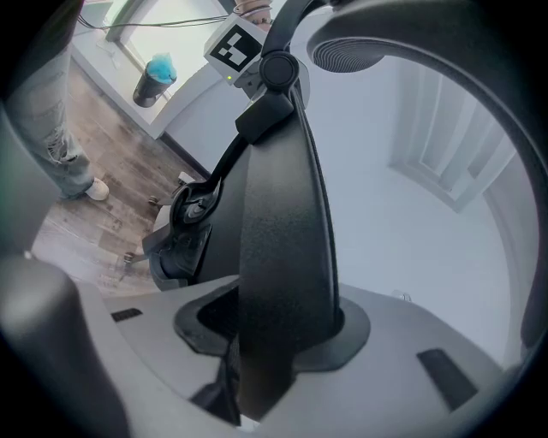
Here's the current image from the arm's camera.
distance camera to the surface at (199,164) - 37 inches.
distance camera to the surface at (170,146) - 30 inches.
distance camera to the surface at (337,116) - 23 inches.
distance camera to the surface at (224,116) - 25 inches.
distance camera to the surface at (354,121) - 24 inches.
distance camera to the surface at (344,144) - 30 inches.
